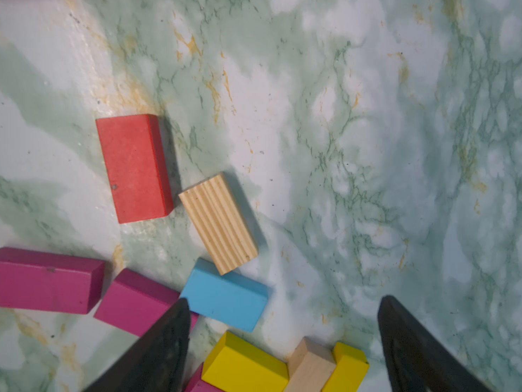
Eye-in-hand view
Does the wood block located at 312,364 lie on the left-hand or right-hand side of the gripper?
Answer:
right
Relative to the gripper, where exactly is the red block located at 131,141: left/right, above/below, ahead/behind? I need it in cm. Just the number. Positive means left and down and forward.
Answer:
[+8.9, -4.3, +7.0]
Determine whether the wooden block located at 208,201 or the pink block located at 20,278 is closer to the gripper's fingertip.
Answer:
wooden block
Please report the distance between the lens and the wood block located at 312,364. I need it in cm. Just the number.
Answer:
18.7
